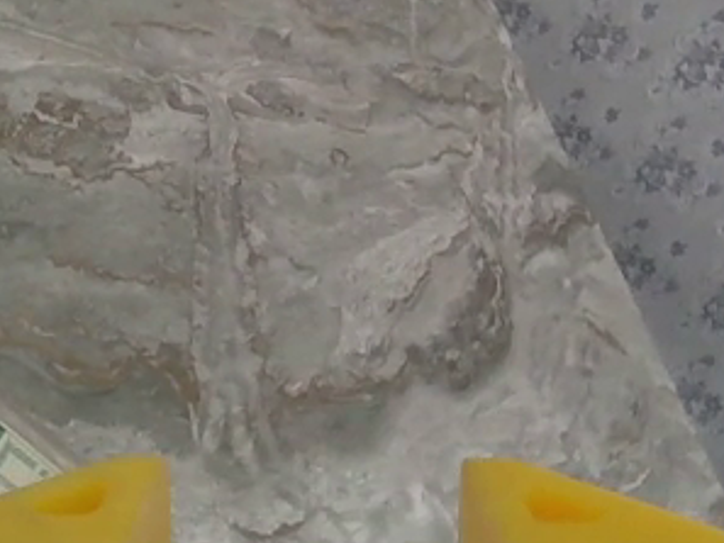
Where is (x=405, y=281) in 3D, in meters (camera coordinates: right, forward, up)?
(0.025, 0.563, -0.004)

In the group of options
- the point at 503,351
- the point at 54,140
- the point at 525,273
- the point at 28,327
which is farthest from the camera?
the point at 525,273

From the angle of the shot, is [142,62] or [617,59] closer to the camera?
[142,62]

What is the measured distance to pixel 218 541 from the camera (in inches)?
16.98

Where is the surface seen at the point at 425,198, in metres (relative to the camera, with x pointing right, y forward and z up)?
(0.039, 0.598, 0.046)

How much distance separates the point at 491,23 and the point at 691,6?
0.476 feet

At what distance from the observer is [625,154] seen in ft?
2.50

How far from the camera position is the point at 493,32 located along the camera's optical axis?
71.3 centimetres

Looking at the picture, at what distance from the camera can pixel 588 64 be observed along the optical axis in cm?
76.3

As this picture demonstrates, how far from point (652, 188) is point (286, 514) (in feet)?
1.42

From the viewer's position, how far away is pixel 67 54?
0.45 metres

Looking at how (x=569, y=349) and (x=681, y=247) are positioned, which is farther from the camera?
(x=681, y=247)

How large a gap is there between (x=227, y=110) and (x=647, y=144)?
378 millimetres

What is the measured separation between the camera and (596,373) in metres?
0.66

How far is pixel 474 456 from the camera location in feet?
1.82

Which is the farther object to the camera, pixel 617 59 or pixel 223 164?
pixel 617 59

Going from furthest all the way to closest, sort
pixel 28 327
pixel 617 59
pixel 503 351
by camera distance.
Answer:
pixel 617 59 → pixel 503 351 → pixel 28 327

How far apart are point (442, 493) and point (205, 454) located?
0.15 m

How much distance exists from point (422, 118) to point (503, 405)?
0.19 metres

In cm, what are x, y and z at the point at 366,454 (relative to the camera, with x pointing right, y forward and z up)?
(0.2, 50.3, -9.1)

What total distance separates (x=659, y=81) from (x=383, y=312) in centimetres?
33.0

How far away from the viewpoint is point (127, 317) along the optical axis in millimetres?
434

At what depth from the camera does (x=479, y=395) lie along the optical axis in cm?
57.3
